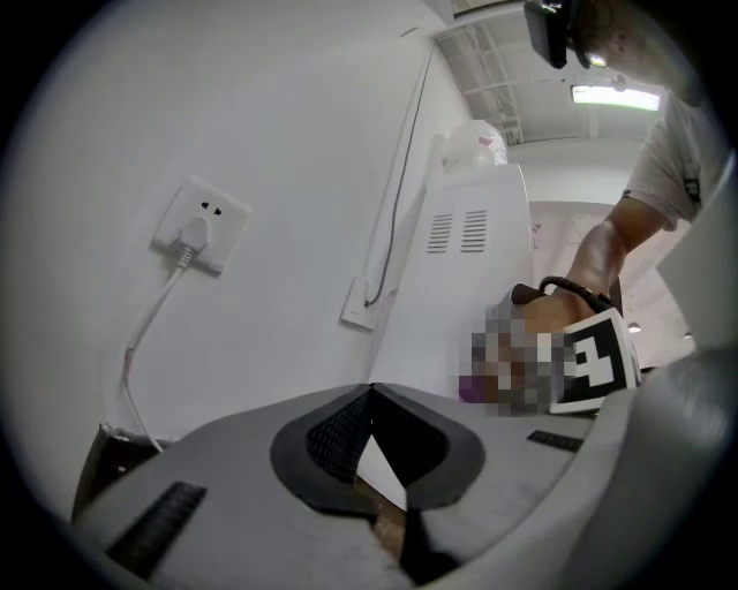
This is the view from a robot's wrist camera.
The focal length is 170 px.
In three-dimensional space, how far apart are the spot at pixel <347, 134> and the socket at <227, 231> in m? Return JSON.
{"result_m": 0.291}
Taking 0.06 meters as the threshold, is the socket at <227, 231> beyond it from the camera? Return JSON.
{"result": true}
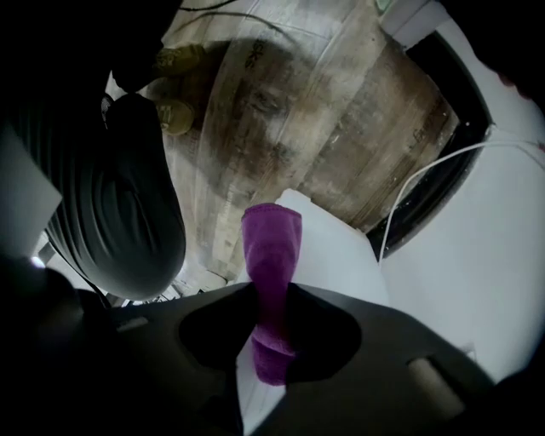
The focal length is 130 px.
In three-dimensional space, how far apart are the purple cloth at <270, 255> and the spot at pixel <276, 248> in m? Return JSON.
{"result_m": 0.008}
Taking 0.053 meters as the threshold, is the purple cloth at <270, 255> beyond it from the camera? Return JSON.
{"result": true}
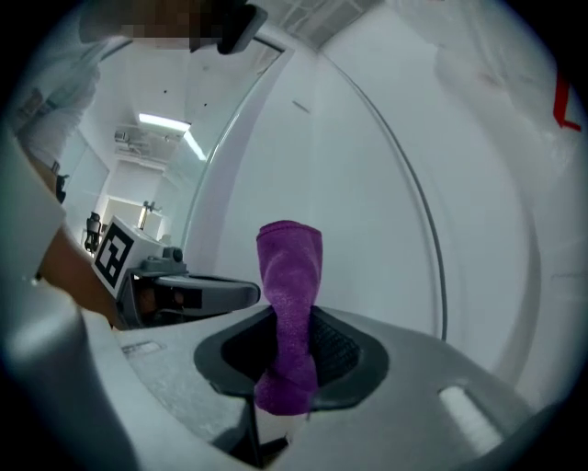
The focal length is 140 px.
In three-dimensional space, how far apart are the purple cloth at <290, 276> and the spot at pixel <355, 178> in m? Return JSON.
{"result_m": 0.281}
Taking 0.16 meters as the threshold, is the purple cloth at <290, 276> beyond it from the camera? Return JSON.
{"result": false}
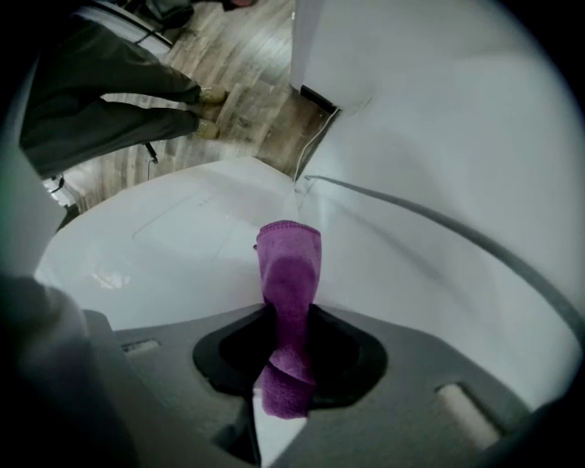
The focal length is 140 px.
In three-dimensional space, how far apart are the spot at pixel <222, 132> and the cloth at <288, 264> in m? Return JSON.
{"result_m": 0.870}
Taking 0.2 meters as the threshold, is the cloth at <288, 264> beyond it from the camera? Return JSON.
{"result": false}
